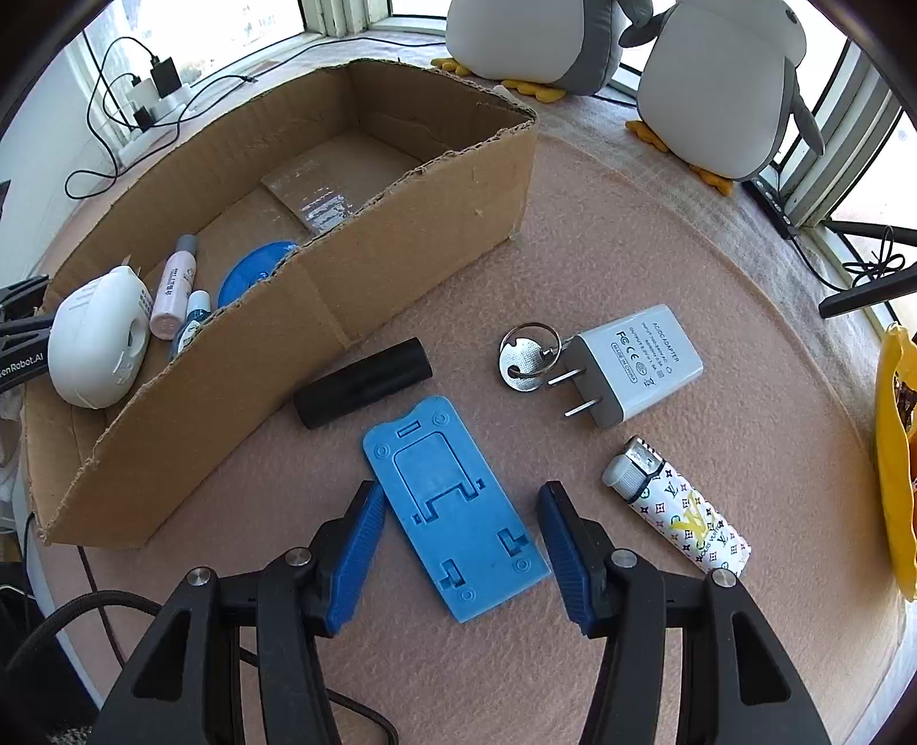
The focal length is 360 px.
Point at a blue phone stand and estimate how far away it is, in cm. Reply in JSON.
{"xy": [453, 504], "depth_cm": 11.8}
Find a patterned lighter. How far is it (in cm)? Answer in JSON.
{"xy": [678, 509], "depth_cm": 11.1}
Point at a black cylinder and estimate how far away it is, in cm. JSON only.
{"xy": [363, 381], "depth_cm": 12.4}
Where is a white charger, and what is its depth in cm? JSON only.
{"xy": [636, 364], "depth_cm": 11.5}
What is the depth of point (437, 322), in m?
0.145
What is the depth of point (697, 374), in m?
0.117
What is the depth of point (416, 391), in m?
0.136
